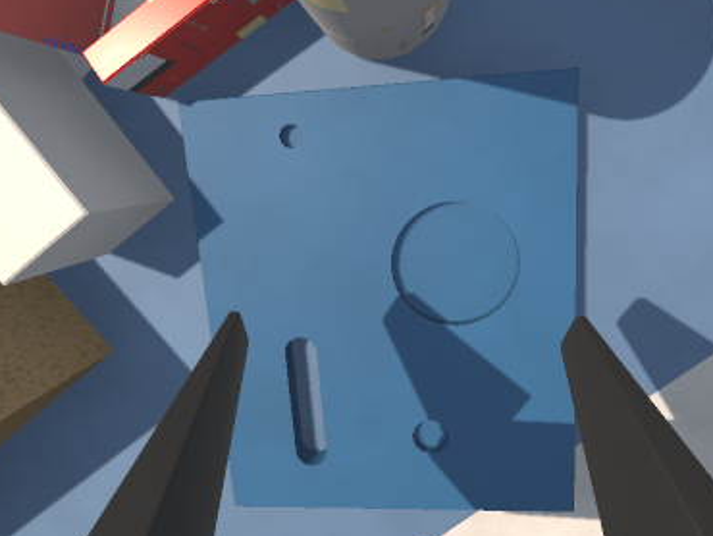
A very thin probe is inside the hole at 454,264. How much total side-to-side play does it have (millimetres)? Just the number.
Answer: 50
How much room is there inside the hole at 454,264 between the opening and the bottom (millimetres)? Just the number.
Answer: 5
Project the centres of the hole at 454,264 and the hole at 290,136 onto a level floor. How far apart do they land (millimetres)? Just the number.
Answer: 80
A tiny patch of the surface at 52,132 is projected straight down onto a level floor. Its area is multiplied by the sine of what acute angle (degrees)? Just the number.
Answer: 0
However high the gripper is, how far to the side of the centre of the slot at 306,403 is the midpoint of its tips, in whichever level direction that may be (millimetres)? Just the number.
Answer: 72
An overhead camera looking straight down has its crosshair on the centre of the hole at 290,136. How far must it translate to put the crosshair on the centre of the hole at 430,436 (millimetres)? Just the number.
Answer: 136
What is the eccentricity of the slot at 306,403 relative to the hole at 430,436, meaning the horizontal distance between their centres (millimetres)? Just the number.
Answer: 55
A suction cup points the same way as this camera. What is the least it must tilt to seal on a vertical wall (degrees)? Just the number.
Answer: 73
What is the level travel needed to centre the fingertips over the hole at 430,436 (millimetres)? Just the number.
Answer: 69
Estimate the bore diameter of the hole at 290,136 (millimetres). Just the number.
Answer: 9
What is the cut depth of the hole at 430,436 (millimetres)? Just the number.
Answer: 4
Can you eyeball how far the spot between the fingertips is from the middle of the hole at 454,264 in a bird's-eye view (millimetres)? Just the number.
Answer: 17
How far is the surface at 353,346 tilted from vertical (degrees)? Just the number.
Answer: 90
